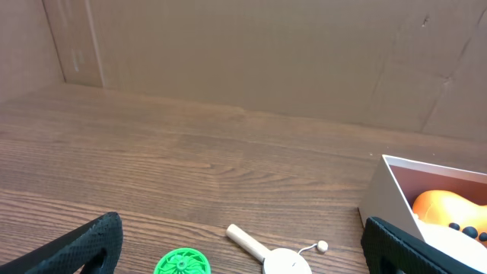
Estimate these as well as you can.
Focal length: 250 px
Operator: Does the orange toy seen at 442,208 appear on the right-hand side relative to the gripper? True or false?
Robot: True.
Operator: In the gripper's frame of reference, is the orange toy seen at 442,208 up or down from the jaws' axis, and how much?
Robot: For the arm to point straight at the orange toy seen at 442,208, its up/down shift in gripper coordinates is 12.1 centimetres down.
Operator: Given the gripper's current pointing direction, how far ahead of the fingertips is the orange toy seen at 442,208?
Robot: In the gripper's forward direction, the gap from the tips to the orange toy seen at 442,208 measures 14.3 centimetres.
